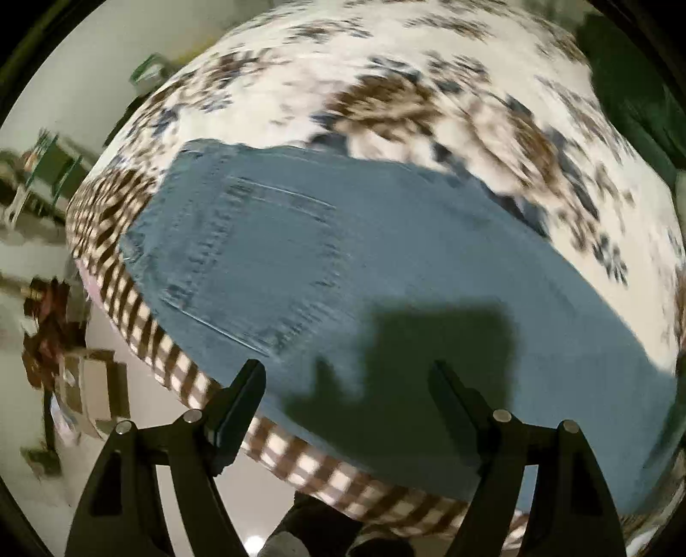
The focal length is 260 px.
What's the depth of the point at (340, 334) in this frame? Use a full sentence.
The distance between the lens and the point at (340, 334) is 0.22 meters.
From where this photo was taken, how far away is the point at (155, 106)? Use a full sentence.
The camera is separated from the point at (155, 106) by 0.41 meters.
Which lies at a shorter distance from the camera: the point at (288, 339) or the point at (535, 121)? Use a full sentence.
Comparing the point at (288, 339) with the point at (535, 121), the nearer to the camera is the point at (288, 339).
Between the point at (256, 481) and the point at (155, 291), what's closest to the camera? Use a full sentence.
Between the point at (256, 481) and the point at (155, 291), the one more in the foreground is the point at (155, 291).
The point at (395, 283) is less than 0.4 meters from camera, true? Return a boolean.
True
